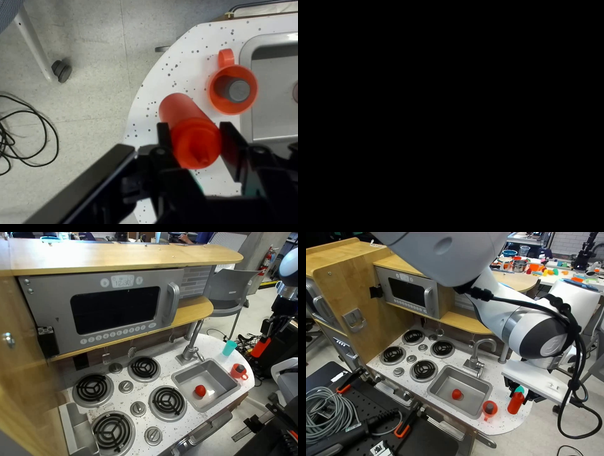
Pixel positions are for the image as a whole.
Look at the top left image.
- Compare the sink at 281,123 with point 48,6: which one is closer to the camera?
- From the camera's viewpoint, the closer of the sink at 281,123 and point 48,6 is the sink at 281,123.
- Which is at a greater distance from the camera, point 273,122 or point 66,17?
- Of point 273,122 and point 66,17, the one with the larger depth is point 66,17.
- Next, the distance between the sink at 281,123 and point 42,8. (Unit: inches)
- Between the sink at 281,123 and point 42,8, the distance is 31.3 inches.
- Find the depth of point 211,5. (Unit: inches)
- The distance from the camera to point 211,5 is 32.8 inches.
- Point 42,8 is how far from the camera, in inches?
- The depth at point 42,8 is 33.4 inches.
- Range to point 287,141, in inches?
- Point 287,141 lies at roughly 15.9 inches from the camera.
- Please tell me the depth of point 61,61 as seen from the camera. (Unit: inches)
- Seen from the camera, point 61,61 lies at a depth of 33.7 inches.
- distance from point 211,5 to point 287,141, in inches?
- Point 211,5 and point 287,141 sit about 22.9 inches from each other.
